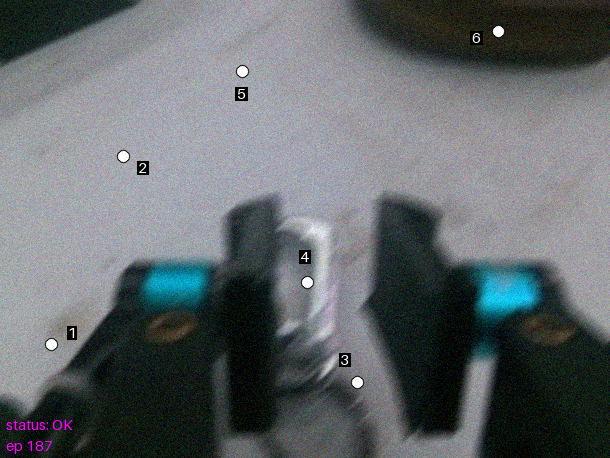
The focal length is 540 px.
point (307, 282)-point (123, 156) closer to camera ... point (307, 282)
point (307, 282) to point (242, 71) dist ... 3.6 inches
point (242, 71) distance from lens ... 7.3 inches
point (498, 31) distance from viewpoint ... 7.3 inches
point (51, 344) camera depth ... 4.8 inches
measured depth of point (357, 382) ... 4.7 inches
